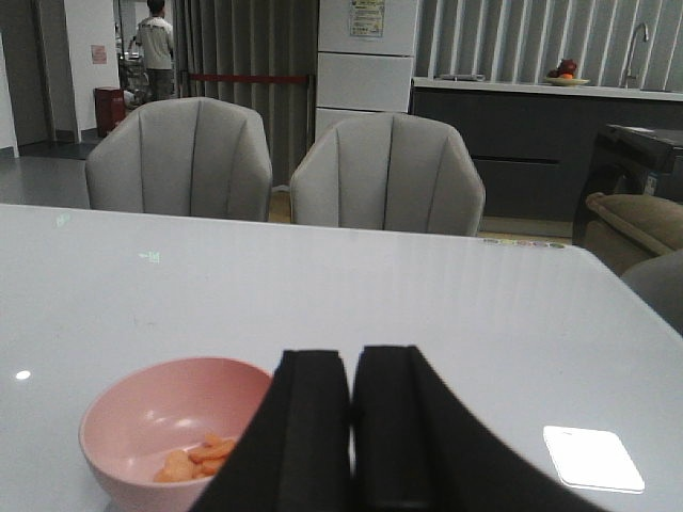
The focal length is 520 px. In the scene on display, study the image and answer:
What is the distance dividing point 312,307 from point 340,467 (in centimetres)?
55.7

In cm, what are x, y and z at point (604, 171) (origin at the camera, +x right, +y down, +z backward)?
(99.8, -27.1, -198.9)

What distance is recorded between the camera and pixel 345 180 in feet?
4.42

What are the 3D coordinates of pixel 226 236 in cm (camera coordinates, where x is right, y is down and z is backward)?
(-18.4, -1.2, -86.3)

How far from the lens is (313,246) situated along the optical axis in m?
0.84

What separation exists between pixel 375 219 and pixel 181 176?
539 millimetres

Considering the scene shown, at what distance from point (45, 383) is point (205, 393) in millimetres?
175

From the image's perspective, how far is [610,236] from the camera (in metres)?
1.52

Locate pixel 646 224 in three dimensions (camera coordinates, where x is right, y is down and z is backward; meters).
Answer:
(0.813, -0.050, -1.402)

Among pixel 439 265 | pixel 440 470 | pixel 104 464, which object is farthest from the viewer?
pixel 439 265

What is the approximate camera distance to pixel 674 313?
680 mm

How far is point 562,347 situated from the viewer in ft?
1.90

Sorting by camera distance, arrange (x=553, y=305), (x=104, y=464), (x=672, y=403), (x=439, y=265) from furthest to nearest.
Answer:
1. (x=439, y=265)
2. (x=553, y=305)
3. (x=672, y=403)
4. (x=104, y=464)

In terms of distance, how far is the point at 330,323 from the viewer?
59.8cm

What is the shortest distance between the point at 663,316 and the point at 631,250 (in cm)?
80.7

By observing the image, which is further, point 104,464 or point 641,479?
point 641,479

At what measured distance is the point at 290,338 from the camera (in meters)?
0.56

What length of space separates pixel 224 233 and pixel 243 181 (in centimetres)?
49.2

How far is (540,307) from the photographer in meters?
0.67

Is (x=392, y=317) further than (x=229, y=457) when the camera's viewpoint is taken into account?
Yes

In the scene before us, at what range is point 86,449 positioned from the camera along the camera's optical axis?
0.31 metres

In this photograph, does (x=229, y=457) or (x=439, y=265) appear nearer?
(x=229, y=457)

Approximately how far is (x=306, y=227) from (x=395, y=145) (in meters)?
0.53
